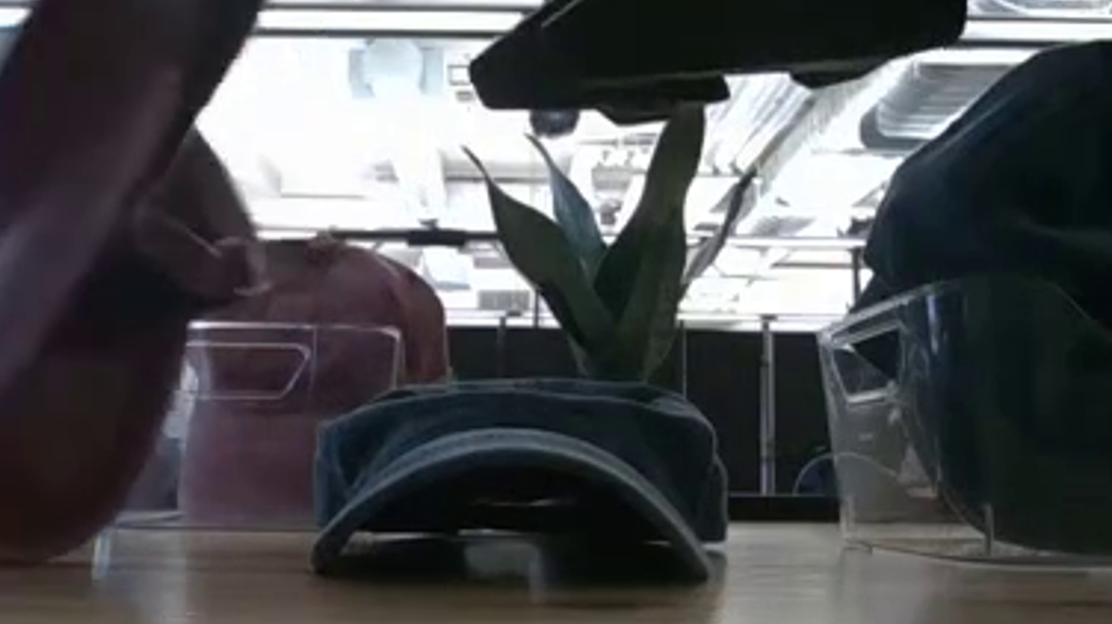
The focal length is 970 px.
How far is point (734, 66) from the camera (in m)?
0.195
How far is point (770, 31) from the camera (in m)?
0.188
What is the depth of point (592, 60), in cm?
18.2
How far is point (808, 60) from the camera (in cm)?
19.8
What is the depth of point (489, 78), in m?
0.209
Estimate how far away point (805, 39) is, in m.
0.190
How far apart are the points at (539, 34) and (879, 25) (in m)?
0.071
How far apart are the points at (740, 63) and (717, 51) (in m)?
0.009
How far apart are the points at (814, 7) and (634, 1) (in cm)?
3.7
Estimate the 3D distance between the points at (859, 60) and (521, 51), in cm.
7.2
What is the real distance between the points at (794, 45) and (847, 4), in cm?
1.3
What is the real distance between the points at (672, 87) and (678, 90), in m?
0.002
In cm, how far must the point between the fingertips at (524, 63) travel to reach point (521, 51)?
1.7
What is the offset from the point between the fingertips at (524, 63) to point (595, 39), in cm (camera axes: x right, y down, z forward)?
1.3, 0.1, -1.5
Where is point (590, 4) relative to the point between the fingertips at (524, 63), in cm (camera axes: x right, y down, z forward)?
1.2, -0.6, -1.7
